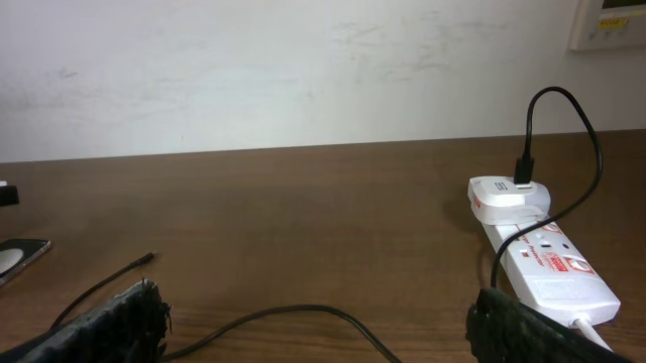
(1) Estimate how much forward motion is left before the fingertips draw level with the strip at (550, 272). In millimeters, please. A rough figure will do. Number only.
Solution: 148
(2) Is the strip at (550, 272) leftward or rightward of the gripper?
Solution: right
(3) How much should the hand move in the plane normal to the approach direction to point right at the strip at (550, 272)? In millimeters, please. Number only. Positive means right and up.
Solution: (195, -115)
